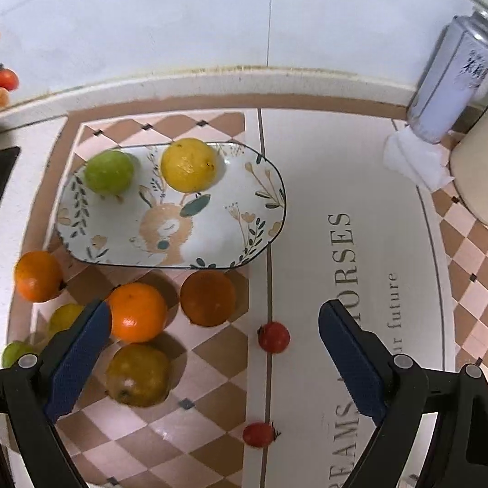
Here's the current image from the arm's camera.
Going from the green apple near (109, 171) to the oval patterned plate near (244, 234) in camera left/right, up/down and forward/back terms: 15.3 cm to the right, 7.2 cm down and 0.0 cm back.
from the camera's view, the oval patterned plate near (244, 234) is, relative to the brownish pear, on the right.
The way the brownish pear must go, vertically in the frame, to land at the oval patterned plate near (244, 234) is up.
